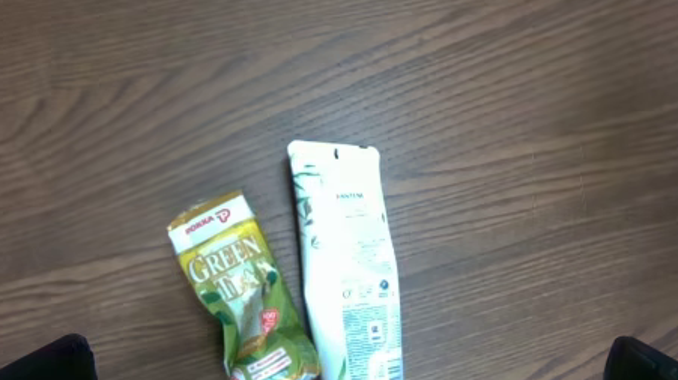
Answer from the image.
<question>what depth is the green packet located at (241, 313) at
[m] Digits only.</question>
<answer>0.295</answer>
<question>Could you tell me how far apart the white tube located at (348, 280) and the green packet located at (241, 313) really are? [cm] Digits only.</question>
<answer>7.1</answer>
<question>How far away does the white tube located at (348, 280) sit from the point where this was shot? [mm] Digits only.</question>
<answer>318</answer>
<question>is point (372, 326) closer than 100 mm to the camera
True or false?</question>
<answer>false</answer>
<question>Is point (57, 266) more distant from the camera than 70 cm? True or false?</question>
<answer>false</answer>
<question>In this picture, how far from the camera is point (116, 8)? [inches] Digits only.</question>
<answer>14.2</answer>
